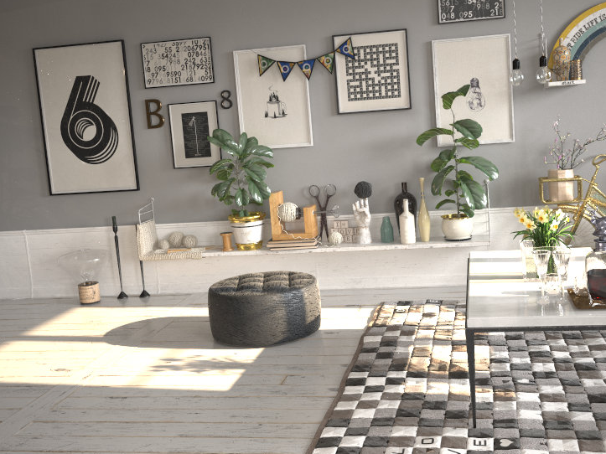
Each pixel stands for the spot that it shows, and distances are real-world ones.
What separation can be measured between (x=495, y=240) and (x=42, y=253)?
3851 millimetres

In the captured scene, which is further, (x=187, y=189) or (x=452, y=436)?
(x=187, y=189)

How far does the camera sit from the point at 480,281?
3.70 metres

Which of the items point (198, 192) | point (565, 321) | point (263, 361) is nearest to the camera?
point (565, 321)

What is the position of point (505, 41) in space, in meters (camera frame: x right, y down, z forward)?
(1.50, -1.38, 5.40)

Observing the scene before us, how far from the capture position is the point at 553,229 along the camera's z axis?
3519 mm

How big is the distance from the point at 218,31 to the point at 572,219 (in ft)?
10.2

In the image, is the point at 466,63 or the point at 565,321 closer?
the point at 565,321

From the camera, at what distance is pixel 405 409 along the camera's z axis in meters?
3.41

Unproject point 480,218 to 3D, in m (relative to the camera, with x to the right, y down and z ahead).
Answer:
(1.37, -0.07, 5.66)

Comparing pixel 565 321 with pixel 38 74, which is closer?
pixel 565 321

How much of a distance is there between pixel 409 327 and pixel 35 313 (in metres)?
3.09

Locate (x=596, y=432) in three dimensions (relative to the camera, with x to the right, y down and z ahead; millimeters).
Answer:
(1204, 845, 3012)

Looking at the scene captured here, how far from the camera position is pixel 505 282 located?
3.62 meters

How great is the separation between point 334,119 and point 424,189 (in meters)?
0.89

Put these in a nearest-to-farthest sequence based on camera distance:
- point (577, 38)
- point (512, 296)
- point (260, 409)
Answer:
1. point (512, 296)
2. point (260, 409)
3. point (577, 38)

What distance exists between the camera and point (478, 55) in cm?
545

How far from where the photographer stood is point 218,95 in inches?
236

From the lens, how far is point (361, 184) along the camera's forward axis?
562cm

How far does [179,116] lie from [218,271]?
1.31 metres

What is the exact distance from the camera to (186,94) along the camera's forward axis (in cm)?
604

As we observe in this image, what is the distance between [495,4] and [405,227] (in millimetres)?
1779

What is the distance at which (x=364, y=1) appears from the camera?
560 centimetres
